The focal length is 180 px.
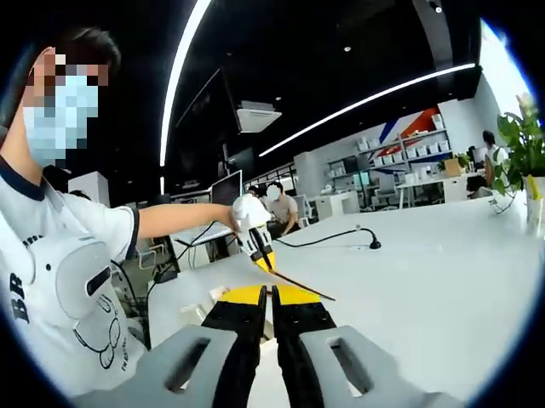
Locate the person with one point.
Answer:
(94, 219)

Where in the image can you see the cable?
[347, 232]

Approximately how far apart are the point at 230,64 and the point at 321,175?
4.22 meters

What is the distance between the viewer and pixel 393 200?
366.5 cm

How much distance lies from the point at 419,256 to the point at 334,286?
23.3cm

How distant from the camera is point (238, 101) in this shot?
2.84m

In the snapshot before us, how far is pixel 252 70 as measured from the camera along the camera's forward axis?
217.3cm

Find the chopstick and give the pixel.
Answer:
(298, 284)

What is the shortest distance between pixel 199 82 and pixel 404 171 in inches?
189.23

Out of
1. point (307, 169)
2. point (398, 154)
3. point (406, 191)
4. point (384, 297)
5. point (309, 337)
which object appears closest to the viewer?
point (309, 337)

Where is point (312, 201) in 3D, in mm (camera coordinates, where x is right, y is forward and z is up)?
(902, 3731, 51)

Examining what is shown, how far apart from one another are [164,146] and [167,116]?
55.25 inches

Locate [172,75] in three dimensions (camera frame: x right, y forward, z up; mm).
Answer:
(-1114, 1432, 1466)

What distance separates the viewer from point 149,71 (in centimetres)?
149.3

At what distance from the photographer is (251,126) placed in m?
3.38

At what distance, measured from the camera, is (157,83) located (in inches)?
70.12

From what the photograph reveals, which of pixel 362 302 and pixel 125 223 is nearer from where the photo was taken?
pixel 362 302

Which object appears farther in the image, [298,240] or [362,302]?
[298,240]

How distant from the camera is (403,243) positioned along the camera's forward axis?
41.6cm

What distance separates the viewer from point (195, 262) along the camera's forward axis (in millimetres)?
1921
